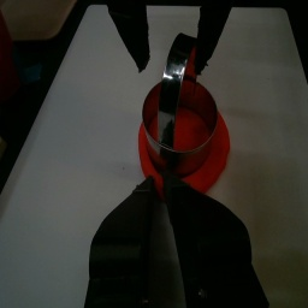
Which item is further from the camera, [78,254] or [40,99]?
[40,99]

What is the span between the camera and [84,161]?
168 mm

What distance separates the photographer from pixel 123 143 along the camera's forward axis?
6.83 inches

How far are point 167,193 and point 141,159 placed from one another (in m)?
0.04

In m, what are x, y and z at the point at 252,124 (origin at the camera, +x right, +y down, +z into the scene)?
(0.090, -0.021, 0.172)

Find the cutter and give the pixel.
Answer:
(181, 120)

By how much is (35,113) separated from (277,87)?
252 millimetres

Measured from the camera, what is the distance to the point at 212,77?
200mm

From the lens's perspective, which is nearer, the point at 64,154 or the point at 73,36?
the point at 64,154

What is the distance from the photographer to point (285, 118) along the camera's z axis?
17.2 cm

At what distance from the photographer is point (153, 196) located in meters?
0.14

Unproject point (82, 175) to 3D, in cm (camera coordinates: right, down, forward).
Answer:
(-6.2, 1.4, 16.3)

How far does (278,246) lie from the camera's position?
0.424ft

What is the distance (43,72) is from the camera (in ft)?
0.73

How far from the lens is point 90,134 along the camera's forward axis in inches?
7.12

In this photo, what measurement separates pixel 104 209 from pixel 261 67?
19.3 cm

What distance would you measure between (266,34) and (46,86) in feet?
0.86

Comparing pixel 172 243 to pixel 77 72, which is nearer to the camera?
pixel 172 243
